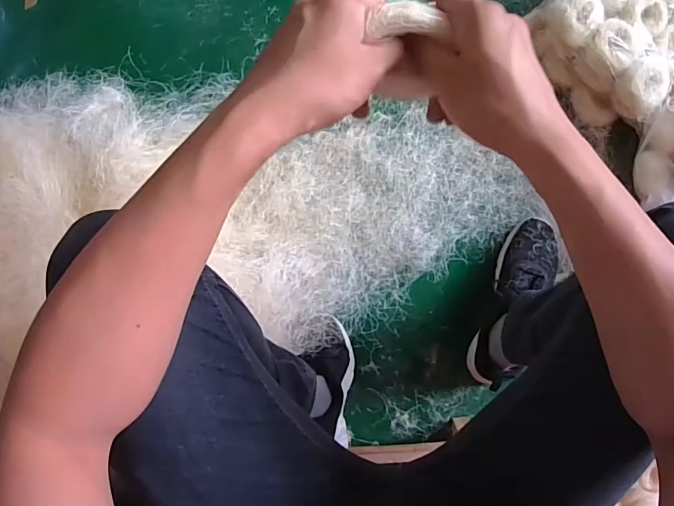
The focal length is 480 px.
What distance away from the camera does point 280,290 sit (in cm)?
75.4

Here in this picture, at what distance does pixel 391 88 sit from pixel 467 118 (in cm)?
5.8

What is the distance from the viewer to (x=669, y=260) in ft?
0.80

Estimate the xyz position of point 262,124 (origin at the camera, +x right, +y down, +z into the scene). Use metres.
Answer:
(-0.041, -0.069, 0.253)

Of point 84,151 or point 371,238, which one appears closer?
point 84,151

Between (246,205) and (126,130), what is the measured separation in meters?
0.23

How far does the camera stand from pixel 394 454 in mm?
706

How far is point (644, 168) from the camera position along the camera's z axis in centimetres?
70.8

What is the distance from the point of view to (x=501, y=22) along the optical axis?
25.1 cm

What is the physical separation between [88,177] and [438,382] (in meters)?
0.65

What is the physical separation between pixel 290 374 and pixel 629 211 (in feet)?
1.45

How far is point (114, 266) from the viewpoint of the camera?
23.8 cm

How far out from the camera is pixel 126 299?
24.3 cm

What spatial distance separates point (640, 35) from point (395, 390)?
74.4 cm

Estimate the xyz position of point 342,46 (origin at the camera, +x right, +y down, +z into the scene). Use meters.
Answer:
(0.003, -0.119, 0.261)

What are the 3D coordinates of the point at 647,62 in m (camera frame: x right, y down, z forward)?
(0.522, -0.297, 0.632)

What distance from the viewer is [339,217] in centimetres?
79.8

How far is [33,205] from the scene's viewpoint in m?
0.60

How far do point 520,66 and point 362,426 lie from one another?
0.71 m
